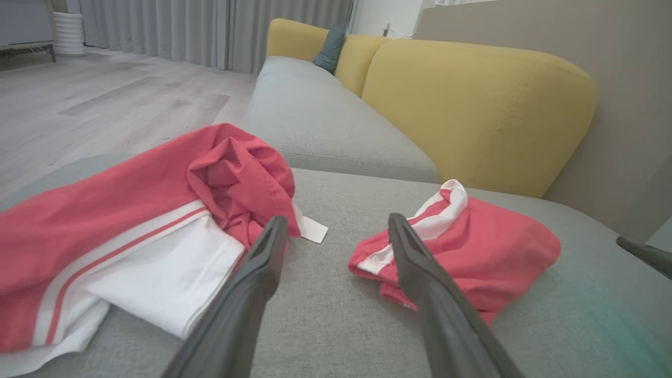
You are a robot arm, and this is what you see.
Operator: How far is the point at [292, 336] from where the picture was taken?
Robot: Approx. 19.3 cm.
Operator: Where along the depth axis is the point at [412, 62], counting from the camera?
Robot: Approx. 103.9 cm.
Operator: Work out how far the point at [521, 119] is from the camera's viewpoint.
Robot: Approx. 61.0 cm.
Operator: Tell me the distance from the camera to the point at [88, 142].
Robot: Approx. 106.4 cm.
Operator: Distance of the point at [527, 52] from the lens?
Robot: Approx. 63.5 cm.
Operator: Find the real distance, not the image one, between the point at [280, 34] and the point at [292, 336].
Robot: Approx. 288.1 cm.
